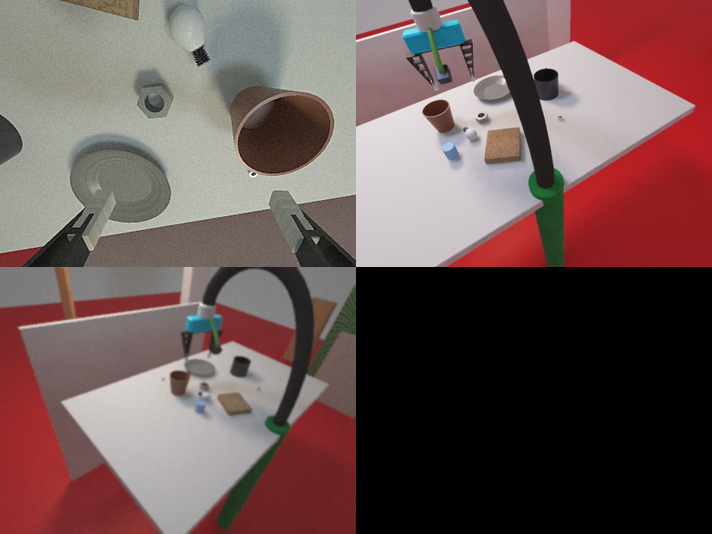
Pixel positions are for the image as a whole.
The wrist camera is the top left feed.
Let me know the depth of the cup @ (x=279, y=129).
20.1 cm
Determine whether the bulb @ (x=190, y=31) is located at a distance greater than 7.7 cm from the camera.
Yes
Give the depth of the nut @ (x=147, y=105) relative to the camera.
21.7 cm
